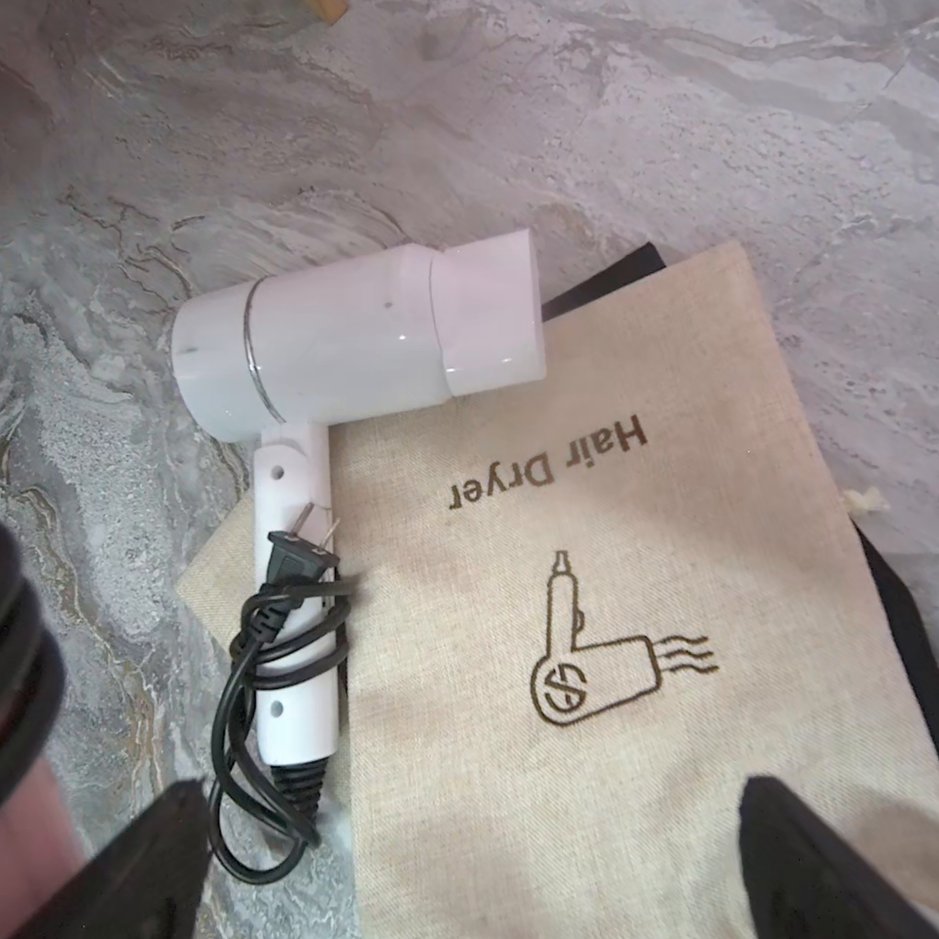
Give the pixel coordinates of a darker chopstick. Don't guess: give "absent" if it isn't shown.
absent

